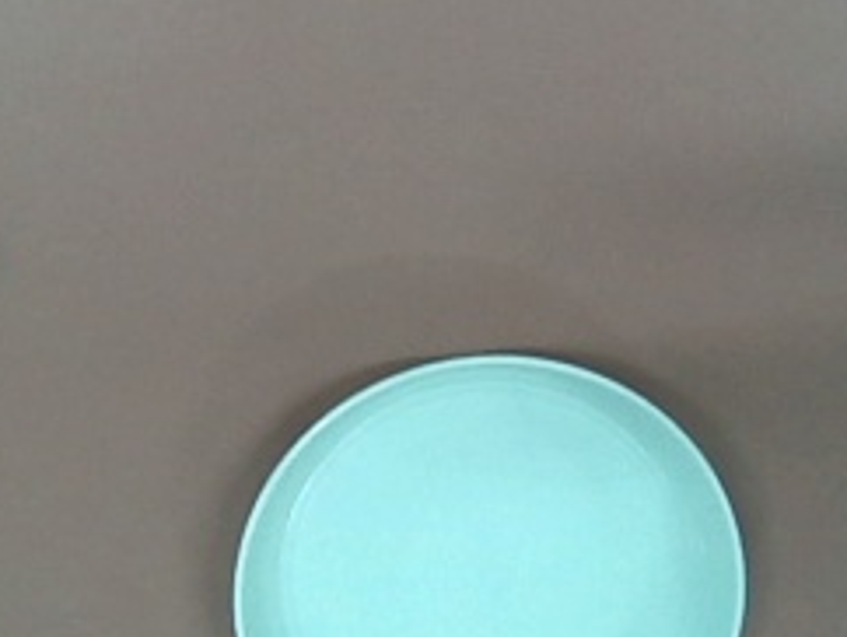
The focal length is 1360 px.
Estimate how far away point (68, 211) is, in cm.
51.8
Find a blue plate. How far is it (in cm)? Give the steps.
Location: (495, 547)
Opposite edges: (236, 593), (743, 593)
Span in the image = 743 − 236 = 507 px
Real span ≈ 20.3 cm
Distance from the camera = focal length × real span ÷ span in the image = 1360 × 20.3 ÷ 507 = 54.5 cm
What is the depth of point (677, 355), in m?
0.54
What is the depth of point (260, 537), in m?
0.53
